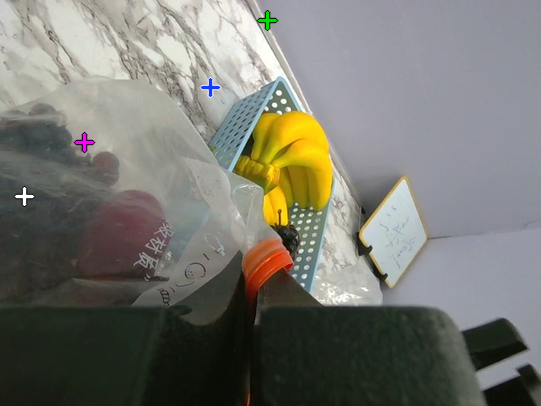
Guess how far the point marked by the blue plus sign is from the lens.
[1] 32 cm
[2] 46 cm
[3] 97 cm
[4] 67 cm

2

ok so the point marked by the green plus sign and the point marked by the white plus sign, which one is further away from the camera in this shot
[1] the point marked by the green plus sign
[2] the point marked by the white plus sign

1

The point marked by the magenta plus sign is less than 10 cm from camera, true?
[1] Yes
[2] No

2

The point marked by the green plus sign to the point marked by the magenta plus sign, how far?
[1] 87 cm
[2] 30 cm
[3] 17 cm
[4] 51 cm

4

